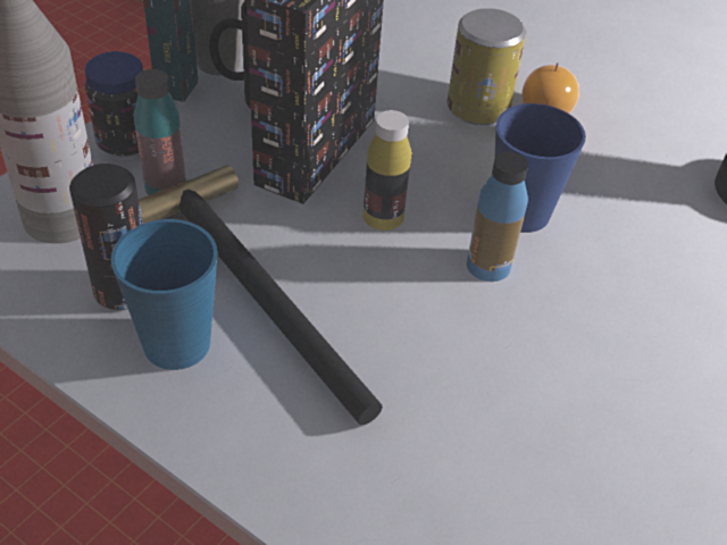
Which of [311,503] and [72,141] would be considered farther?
[72,141]

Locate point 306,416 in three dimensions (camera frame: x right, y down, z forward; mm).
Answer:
(-48, 120, 779)

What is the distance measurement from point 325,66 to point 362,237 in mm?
171

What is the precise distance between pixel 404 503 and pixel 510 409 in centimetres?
13.1

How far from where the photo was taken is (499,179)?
0.82 meters

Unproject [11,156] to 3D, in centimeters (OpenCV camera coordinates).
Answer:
(-31.1, -10.3, 82.8)

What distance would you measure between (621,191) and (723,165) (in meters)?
0.11

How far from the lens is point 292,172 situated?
933 millimetres

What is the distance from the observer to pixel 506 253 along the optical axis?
2.861ft

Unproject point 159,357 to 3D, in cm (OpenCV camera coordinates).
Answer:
(-17.2, 7.1, 79.0)

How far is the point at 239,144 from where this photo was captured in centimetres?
101.8

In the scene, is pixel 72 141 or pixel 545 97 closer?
pixel 72 141

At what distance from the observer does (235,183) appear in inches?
37.46

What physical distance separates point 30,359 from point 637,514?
51.9cm

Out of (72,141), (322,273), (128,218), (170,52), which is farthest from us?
(170,52)

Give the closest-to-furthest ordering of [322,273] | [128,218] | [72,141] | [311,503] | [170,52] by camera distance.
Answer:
[311,503]
[128,218]
[72,141]
[322,273]
[170,52]

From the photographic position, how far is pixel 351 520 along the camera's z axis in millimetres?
716

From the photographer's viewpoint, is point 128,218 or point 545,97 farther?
point 545,97

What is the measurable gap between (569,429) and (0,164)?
1669 mm

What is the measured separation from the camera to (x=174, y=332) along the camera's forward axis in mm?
759

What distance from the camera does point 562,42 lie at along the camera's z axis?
1.20 m

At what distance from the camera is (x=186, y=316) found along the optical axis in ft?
2.45

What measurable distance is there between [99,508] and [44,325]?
780 millimetres
